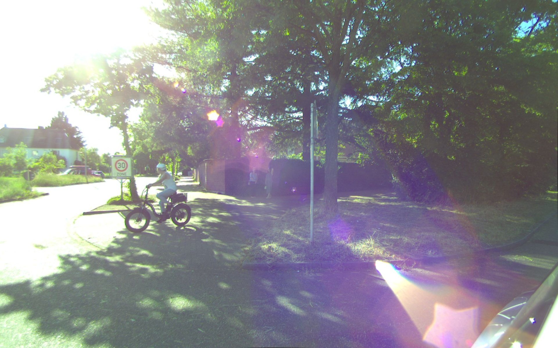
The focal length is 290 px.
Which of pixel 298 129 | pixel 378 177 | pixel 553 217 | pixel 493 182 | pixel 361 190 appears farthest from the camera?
pixel 378 177

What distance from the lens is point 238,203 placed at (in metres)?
12.3

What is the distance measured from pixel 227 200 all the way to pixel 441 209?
860cm

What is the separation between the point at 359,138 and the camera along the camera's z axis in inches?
858

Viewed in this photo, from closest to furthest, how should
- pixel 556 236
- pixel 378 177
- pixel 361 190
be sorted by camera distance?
pixel 556 236 → pixel 361 190 → pixel 378 177

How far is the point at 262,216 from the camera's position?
9284 millimetres

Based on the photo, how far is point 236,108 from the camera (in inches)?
511

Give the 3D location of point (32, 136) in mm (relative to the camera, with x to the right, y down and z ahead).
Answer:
(-53573, -7377, 63801)

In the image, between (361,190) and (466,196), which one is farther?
(361,190)

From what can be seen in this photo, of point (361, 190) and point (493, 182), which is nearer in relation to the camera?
point (493, 182)

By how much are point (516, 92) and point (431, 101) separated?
283 centimetres

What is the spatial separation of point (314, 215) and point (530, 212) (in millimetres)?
8210

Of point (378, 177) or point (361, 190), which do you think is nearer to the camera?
point (361, 190)

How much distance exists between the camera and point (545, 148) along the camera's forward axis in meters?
15.7

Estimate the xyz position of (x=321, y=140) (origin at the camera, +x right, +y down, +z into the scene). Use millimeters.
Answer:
(5508, -3452, 34307)

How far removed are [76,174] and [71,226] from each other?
3273 cm

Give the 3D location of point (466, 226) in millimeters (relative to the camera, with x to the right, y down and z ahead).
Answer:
(4882, 1385, 7355)

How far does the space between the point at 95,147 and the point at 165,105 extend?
67.5m

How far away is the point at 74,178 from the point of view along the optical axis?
33324mm

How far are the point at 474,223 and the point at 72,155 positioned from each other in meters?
78.6

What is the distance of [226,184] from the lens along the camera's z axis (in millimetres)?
16292

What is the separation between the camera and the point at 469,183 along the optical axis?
1139 centimetres

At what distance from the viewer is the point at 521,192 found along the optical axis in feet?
47.5
